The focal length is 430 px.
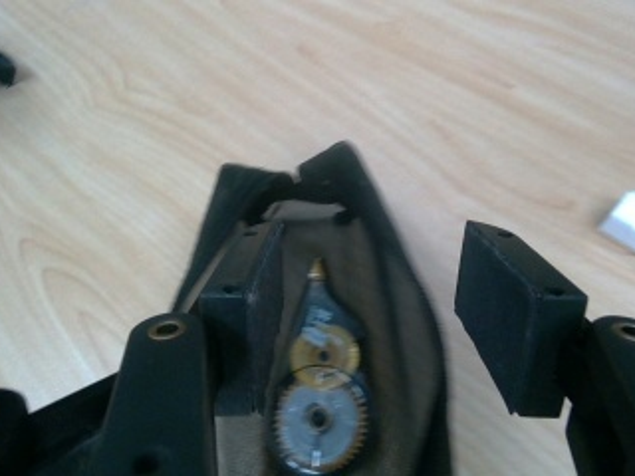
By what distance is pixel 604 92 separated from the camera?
0.274m

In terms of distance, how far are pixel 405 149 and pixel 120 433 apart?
0.243 metres

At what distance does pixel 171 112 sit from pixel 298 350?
0.194 meters

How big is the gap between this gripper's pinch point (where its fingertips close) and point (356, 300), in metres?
0.115

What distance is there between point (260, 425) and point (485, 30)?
0.987ft

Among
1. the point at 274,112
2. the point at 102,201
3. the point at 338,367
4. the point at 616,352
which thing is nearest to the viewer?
the point at 616,352

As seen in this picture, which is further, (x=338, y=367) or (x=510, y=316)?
(x=338, y=367)

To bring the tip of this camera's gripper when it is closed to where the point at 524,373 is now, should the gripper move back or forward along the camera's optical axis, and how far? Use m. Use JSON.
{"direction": "back", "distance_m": 0.038}

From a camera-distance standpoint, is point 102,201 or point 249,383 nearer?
point 249,383

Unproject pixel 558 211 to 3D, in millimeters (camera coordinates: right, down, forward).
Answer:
(135, -15, 238)

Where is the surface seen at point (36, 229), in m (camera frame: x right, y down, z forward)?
(-0.171, -0.005, 0.266)

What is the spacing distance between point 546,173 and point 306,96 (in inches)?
6.33

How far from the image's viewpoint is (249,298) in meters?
0.073

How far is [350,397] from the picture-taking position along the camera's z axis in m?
0.189

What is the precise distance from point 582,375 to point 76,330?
24.1 cm

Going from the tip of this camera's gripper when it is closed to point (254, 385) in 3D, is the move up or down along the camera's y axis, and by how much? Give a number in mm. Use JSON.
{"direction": "down", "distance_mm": 20}

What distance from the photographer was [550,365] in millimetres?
73

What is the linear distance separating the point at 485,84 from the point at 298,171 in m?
0.165

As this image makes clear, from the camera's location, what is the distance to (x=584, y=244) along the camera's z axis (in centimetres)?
22.7

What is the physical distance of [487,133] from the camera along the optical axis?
266 millimetres

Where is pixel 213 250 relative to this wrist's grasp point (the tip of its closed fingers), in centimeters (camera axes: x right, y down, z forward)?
(-5.3, -0.1, 5.9)

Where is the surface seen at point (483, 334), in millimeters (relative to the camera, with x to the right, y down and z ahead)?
(35, 20, 89)

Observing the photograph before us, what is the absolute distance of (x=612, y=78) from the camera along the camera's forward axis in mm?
278

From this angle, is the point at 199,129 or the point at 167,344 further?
the point at 199,129

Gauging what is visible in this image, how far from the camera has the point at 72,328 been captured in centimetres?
23.4

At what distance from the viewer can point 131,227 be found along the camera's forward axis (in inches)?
10.24

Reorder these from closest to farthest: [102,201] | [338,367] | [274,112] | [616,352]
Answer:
[616,352]
[338,367]
[102,201]
[274,112]
